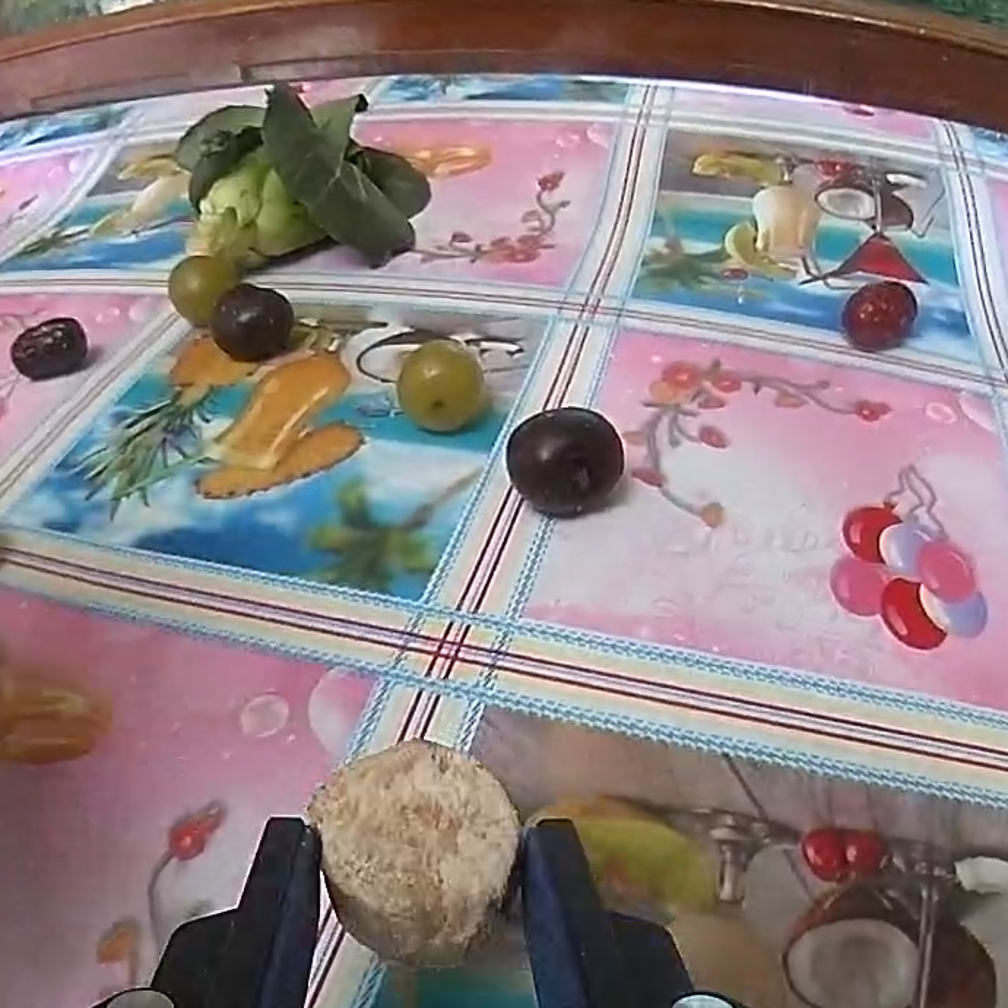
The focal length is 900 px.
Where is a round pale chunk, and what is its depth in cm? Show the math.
Location: (420, 833)
Opposite edges: (388, 749), (459, 962)
Size in pixels = √((459 - 388)² + (962 - 749)²) = 225 px
True size ≈ 3.2 cm
Distance from the camera = focal length × true size / size in pixels = 900 × 3.2 / 225 = 12.8 cm
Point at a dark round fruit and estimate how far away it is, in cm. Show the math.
Location: (566, 456)
Opposite edges: (508, 473), (622, 450)
Size in pixels = √((622 - 508)² + (473 - 450)²) = 116 px
True size ≈ 2.7 cm
Distance from the camera = focal length × true size / size in pixels = 900 × 2.7 / 116 = 20.9 cm
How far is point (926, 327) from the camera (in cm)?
26.0
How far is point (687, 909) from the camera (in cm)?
14.4
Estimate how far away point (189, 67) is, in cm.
113.6
